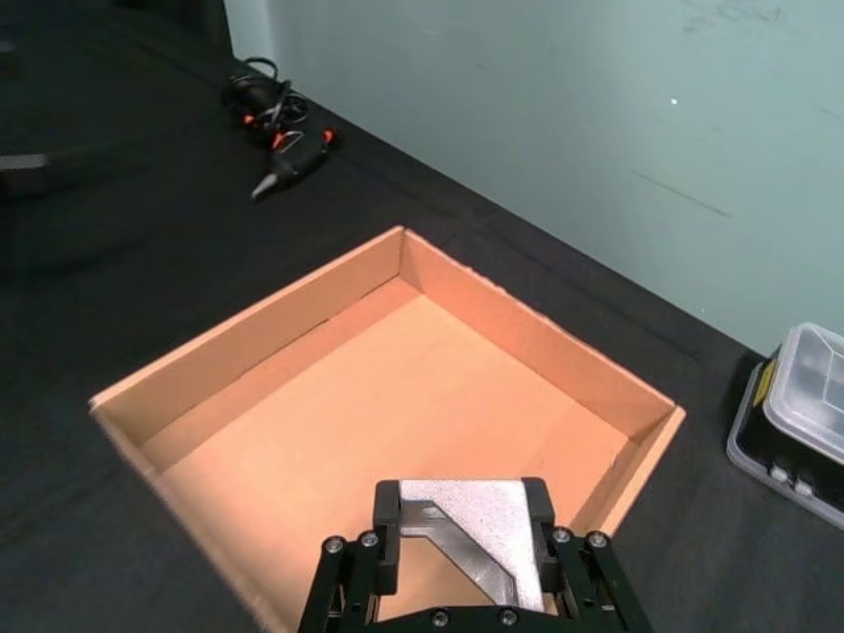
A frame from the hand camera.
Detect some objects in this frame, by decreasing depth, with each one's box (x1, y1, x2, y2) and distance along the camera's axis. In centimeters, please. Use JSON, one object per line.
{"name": "black orange tool", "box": [252, 128, 336, 200], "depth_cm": 42.4}
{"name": "brown cardboard box", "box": [92, 228, 684, 632], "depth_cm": 26.6}
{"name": "clear plastic container", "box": [764, 323, 844, 464], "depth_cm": 26.5}

